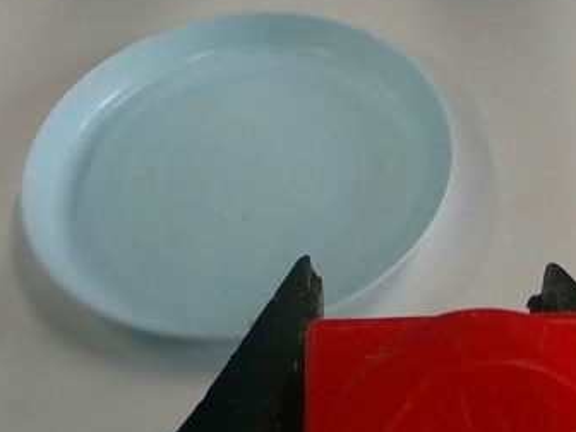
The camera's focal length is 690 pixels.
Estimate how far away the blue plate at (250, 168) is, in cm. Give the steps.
Actual size ≈ 18.2 cm
Edge pixels: (29, 236), (444, 109)
Size in pixels = √((444 − 29)² + (236 − 109)²) = 434 px
Depth = focal length × actual size ÷ size in pixels = 690 × 18.2 ÷ 434 = 28.9 cm
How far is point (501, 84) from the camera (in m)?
0.354
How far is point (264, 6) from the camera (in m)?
0.405
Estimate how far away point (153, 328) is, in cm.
24.5
